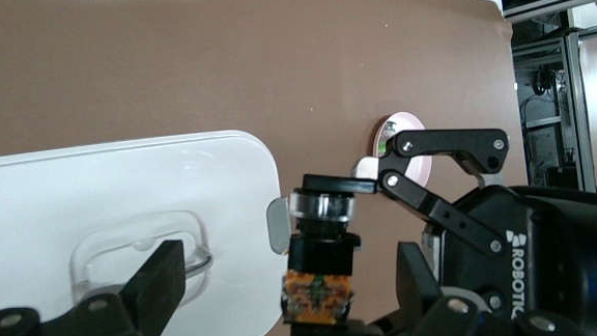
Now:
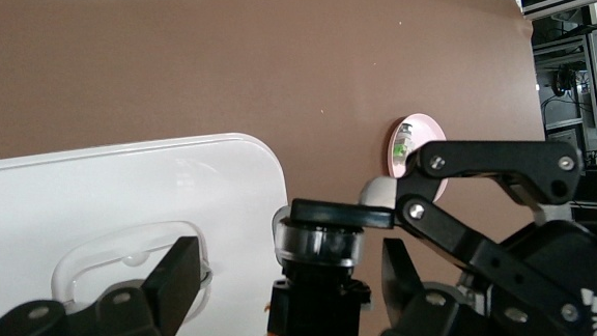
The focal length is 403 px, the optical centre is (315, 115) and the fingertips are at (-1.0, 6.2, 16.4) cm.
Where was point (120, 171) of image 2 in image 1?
[128, 165]
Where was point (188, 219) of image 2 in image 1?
[190, 209]
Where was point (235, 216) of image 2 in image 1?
[233, 206]
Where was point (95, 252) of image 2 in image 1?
[107, 238]
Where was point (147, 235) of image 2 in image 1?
[154, 223]
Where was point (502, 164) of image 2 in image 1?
[453, 145]
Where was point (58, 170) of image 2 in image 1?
[66, 165]
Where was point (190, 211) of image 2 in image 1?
[191, 201]
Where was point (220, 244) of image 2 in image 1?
[219, 231]
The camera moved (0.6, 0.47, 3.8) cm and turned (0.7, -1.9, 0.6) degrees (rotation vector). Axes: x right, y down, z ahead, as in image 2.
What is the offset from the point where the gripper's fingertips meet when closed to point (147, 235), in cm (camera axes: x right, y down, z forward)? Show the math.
In image 1: (154, 223)
Lens distortion: small
Without the rotation = (154, 223) rotated by (-0.7, 1.9, -0.6) degrees = (170, 229)
Disparity in x = 170 - 147 = 23 px
Pixels from centre = 170 - 315 = -145 px
Depth = (focal length * move right - pixels from centre * move ahead) / disparity = (403 * 0.6 - (-145) * 3.8) / 23 = (241.8 - (-551)) / 23 = 792.8 / 23 = 34.5 cm
Right of the camera ~ -14.5 cm
Down from the camera ~ 10.4 cm
Offset = (right, down, depth) - fingertips = (-14.5, 10.4, 34.5) - (-1.0, 6.2, 16.4) = (-13.5, 4.2, 18.1) cm
Between the fingers? no
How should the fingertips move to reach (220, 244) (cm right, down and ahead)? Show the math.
In image 1: (219, 231)
Lens distortion: small
Without the rotation = (219, 231) rotated by (-0.7, 1.9, -0.6) degrees = (234, 236)
Disparity in x = 234 - 220 = 14 px
Pixels from centre = 234 - 315 = -81 px
Depth = (focal length * move right - pixels from centre * move ahead) / disparity = (403 * 0.6 - (-81) * 3.8) / 14 = (241.8 - (-307.8)) / 14 = 549.6 / 14 = 39.3 cm
Right of the camera = (x - centre x) * depth / focal length = (220 - 315) * 39.3 / 403 = -9.3 cm
Down from the camera = (y - centre y) * depth / focal length = (244 - 115) * 39.3 / 403 = 12.6 cm
Offset = (right, down, depth) - fingertips = (-9.3, 12.6, 39.3) - (-1.0, 6.2, 16.4) = (-8.3, 6.4, 22.9) cm
Between the fingers? no
